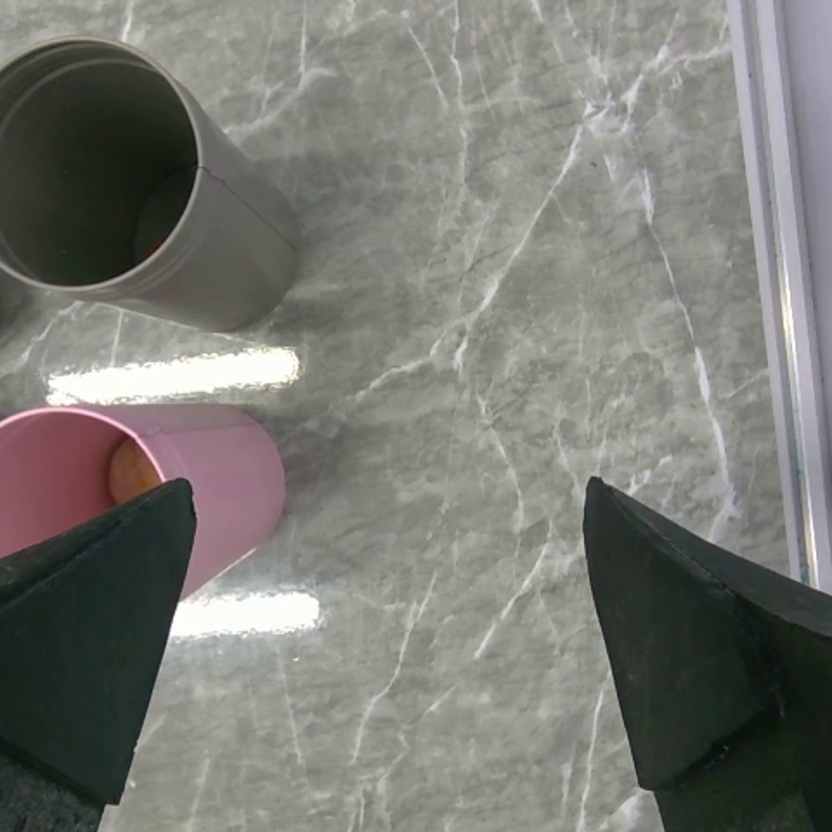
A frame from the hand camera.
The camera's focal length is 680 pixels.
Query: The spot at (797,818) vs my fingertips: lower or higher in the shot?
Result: The spot at (797,818) is lower in the shot.
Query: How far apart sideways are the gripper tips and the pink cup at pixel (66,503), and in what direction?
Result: That's 7.0 inches left.
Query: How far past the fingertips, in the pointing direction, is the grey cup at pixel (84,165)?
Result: About 9.1 inches along the axis.
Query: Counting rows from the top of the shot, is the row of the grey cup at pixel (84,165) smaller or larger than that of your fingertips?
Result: The row number is smaller for the grey cup at pixel (84,165).
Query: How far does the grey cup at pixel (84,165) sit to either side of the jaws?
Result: Close to 6.3 inches left.
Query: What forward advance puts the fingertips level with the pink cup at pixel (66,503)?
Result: Approx. 4.4 inches.
